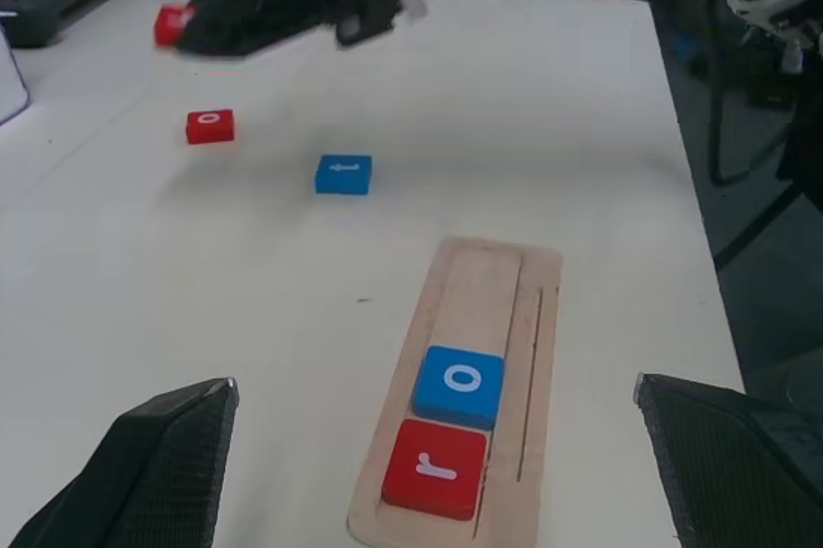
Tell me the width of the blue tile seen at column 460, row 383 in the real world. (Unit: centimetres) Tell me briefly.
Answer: Edge to edge, the blue tile seen at column 460, row 383 spans 2.8 cm.
